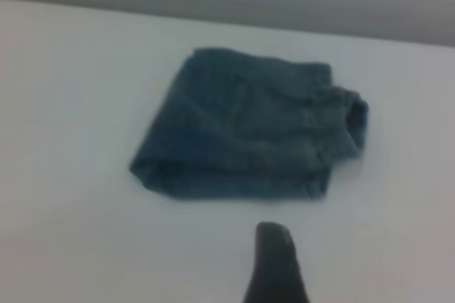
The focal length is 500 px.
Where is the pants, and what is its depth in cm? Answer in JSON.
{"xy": [252, 127], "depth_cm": 64.4}
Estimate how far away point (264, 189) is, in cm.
58.4
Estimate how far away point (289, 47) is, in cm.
79.8
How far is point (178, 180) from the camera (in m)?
0.595
